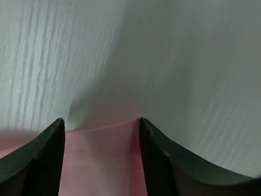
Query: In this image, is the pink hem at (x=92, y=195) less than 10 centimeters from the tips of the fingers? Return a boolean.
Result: True
